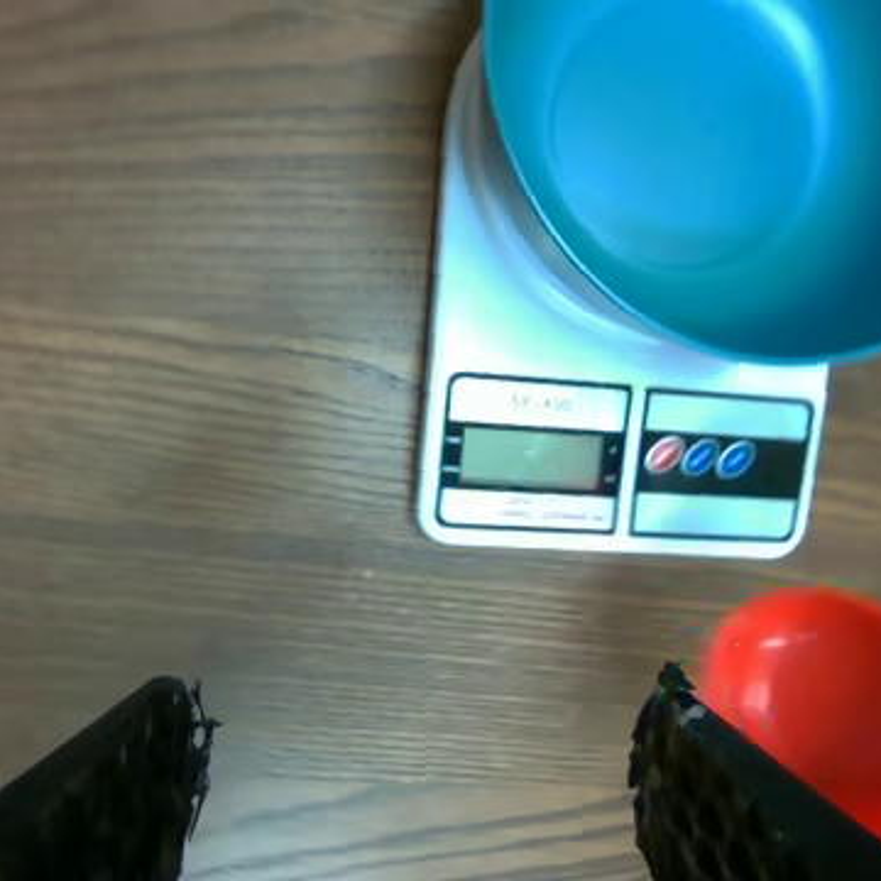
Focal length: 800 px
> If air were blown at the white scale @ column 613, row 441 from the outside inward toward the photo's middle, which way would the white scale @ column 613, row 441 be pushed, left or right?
left
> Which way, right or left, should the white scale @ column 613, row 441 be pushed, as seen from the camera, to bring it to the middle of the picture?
left
